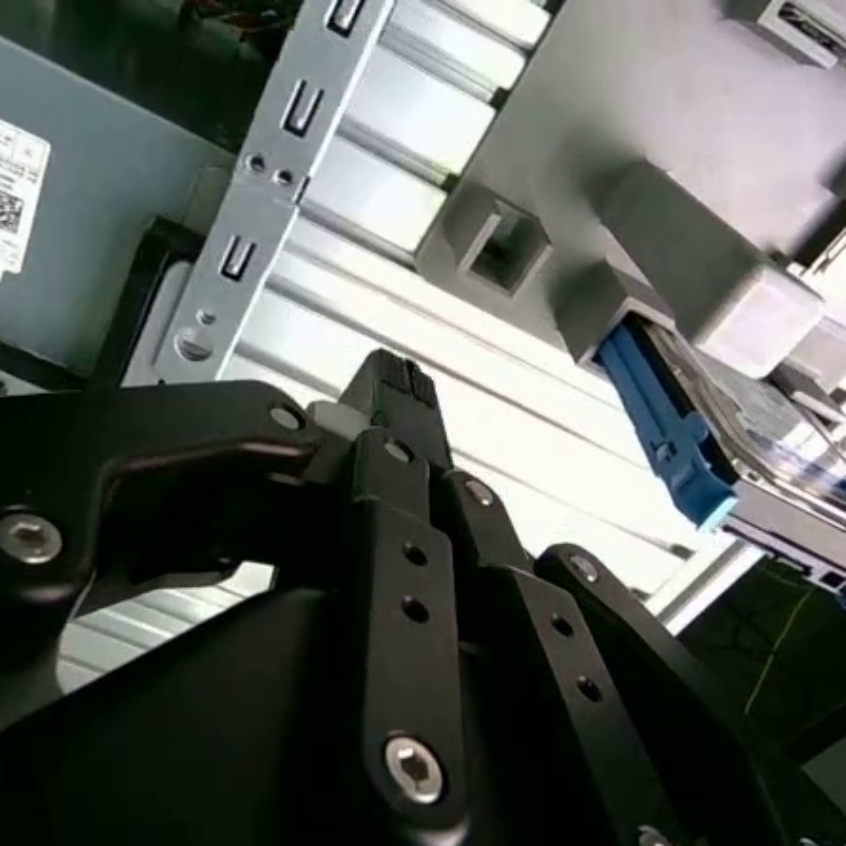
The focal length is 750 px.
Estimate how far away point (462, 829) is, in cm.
6.2
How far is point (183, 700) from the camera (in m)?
0.070
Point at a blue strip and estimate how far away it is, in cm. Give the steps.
Location: (672, 438)
Edge pixels: (642, 440), (696, 413)
Apparent span = sqrt((696 - 642)**2 + (440 - 413)**2) = 60 px
Actual span ~ 2.1 cm
Distance = focal length * actual span / apparent span = 750 * 2.1 / 60 = 26.2 cm
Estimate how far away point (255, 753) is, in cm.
6.8
